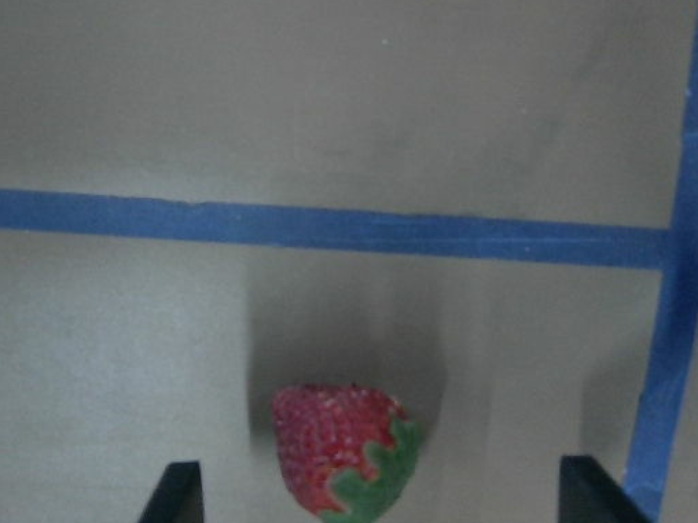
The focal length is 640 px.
Q: is pixel column 228, row 45 nearer to camera compared to pixel column 175, row 516
Format: JSON
A: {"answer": false}
Q: What's the straight distance from pixel column 228, row 45 over to pixel column 175, row 516? (Unit: cm) Format: JSON
A: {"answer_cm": 10.2}
Q: What's the as-the-crow-flies distance from pixel column 286, row 260 to pixel column 653, row 261? (Unit: cm) Format: JSON
A: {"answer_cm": 8.8}
